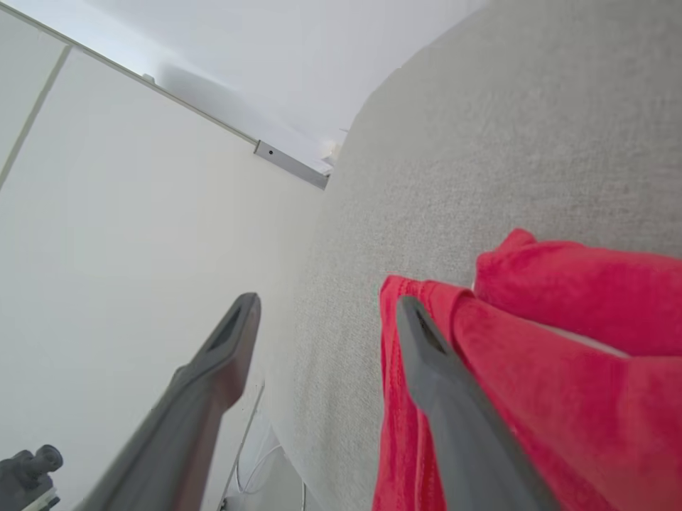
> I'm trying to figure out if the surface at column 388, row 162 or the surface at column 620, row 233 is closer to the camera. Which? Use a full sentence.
In this photo, of the surface at column 388, row 162 and the surface at column 620, row 233, the one closer to the camera is the surface at column 620, row 233.
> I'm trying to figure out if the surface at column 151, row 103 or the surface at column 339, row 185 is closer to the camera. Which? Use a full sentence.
In this photo, of the surface at column 151, row 103 and the surface at column 339, row 185, the one closer to the camera is the surface at column 339, row 185.
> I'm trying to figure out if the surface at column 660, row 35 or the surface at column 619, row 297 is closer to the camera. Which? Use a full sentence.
In this photo, of the surface at column 660, row 35 and the surface at column 619, row 297, the one closer to the camera is the surface at column 619, row 297.
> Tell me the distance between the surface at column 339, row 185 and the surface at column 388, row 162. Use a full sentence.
Measured in 3D, the distance from the surface at column 339, row 185 to the surface at column 388, row 162 is 10.9 cm.
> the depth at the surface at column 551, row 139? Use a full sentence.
The camera is separated from the surface at column 551, row 139 by 17.5 cm.
